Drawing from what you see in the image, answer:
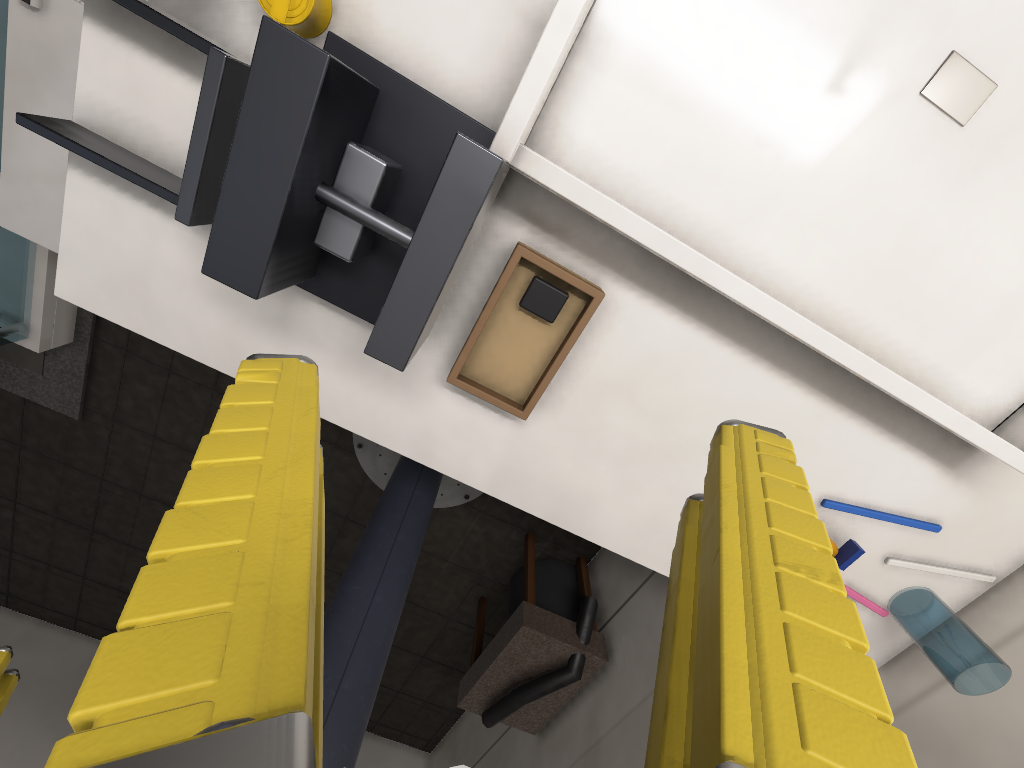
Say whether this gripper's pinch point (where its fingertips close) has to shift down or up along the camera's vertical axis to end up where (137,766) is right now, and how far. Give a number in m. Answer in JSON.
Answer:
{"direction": "down", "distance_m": 0.018}

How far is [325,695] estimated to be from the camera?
2.327 feet

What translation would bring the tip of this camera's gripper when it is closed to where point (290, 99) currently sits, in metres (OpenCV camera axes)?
(-0.162, -0.228, 0.175)

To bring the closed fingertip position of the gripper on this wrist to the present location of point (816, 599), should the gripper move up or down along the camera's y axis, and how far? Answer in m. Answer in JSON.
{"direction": "down", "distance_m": 0.018}

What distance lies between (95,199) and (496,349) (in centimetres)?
47.8

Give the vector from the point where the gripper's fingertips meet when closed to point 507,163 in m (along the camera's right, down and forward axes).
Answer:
(-0.004, -0.214, 0.241)

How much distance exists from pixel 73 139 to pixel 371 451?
1.231 metres

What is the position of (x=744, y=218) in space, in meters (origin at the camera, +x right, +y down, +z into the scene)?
(0.248, -0.177, 0.468)

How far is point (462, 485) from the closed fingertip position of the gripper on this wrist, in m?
1.389

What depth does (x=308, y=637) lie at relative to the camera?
0.198 ft

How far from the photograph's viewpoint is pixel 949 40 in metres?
0.402

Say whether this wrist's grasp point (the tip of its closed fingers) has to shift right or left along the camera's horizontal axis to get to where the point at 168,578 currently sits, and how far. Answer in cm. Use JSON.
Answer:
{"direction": "left", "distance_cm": 4.9}

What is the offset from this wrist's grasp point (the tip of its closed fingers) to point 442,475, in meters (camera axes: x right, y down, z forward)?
(-0.221, 0.271, 1.250)

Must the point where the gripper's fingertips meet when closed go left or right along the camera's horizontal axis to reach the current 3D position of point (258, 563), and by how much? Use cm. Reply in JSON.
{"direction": "left", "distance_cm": 3.9}

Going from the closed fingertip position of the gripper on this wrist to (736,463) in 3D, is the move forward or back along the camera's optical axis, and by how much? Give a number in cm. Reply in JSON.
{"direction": "back", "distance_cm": 3.1}

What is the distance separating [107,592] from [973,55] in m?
2.985

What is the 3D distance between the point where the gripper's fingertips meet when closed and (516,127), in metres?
0.317

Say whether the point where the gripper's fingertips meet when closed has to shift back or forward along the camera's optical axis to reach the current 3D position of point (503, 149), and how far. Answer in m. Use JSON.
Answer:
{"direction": "forward", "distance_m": 0.223}

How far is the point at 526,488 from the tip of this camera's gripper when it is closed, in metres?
0.501

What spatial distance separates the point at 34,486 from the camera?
173.1 cm
